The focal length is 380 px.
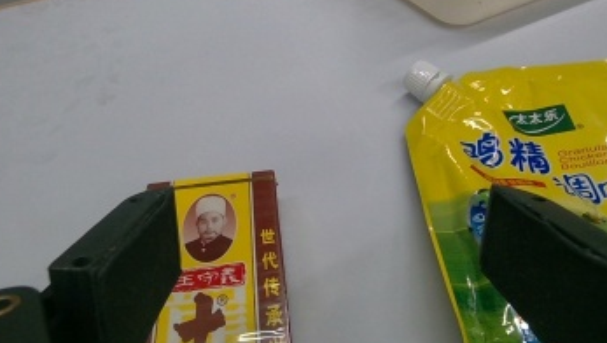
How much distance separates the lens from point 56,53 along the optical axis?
28.5 centimetres

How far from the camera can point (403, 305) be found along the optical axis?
0.156 m

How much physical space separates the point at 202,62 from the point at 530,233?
24.3cm

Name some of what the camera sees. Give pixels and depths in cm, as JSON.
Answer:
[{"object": "red-and-yellow spice box", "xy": [224, 263], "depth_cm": 14.5}, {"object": "yellow spouted pouch", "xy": [550, 149], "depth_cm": 20.1}]

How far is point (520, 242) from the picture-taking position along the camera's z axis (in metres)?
0.084

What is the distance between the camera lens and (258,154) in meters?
0.213

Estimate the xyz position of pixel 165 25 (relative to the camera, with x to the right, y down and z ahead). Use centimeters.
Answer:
(-11.2, -11.8, 30.6)

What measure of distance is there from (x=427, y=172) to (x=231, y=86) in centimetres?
13.9

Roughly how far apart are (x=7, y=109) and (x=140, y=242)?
24.4cm

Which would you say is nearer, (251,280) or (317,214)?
(251,280)

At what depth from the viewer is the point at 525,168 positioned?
0.191 meters

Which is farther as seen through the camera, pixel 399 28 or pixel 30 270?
pixel 399 28

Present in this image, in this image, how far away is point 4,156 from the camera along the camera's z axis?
21.7 centimetres

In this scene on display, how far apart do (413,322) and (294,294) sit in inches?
1.94

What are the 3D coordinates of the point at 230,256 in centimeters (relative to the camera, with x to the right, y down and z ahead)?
(-2.9, 3.3, 14.7)

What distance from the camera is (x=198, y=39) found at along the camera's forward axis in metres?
0.291

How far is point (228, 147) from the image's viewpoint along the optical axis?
217 millimetres
